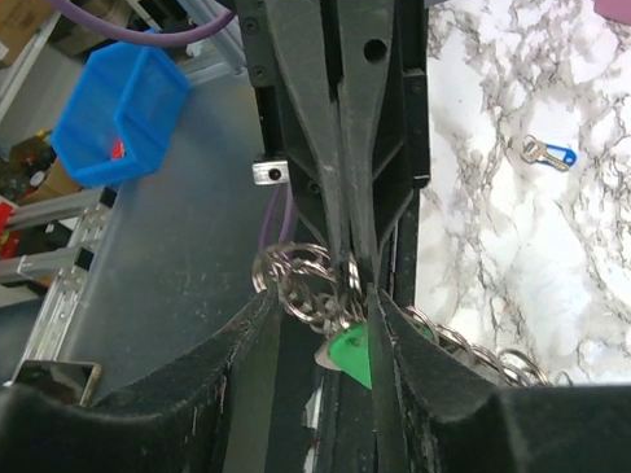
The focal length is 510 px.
Depth-wise, the spot at pixel (281, 437) or the spot at pixel (145, 136): which comes first?
1) the spot at pixel (281, 437)
2) the spot at pixel (145, 136)
1) the spot at pixel (281, 437)

Depth-wise, the spot at pixel (224, 215) or the spot at pixel (508, 274): which comes first?
1) the spot at pixel (508, 274)
2) the spot at pixel (224, 215)
1) the spot at pixel (508, 274)

Depth-wise, the spot at pixel (187, 75) or the spot at pixel (48, 371): which comes first?
1) the spot at pixel (48, 371)
2) the spot at pixel (187, 75)
1) the spot at pixel (48, 371)

What depth would a depth sensor at the camera report for the spot at pixel (495, 189)?
1) 21in
2) 14in
3) 10in
1) 21in

how far is it the spot at pixel (281, 437) to the spot at pixel (145, 136)
1) 61in
2) 105in
3) 21in
4) 36in
3) 21in

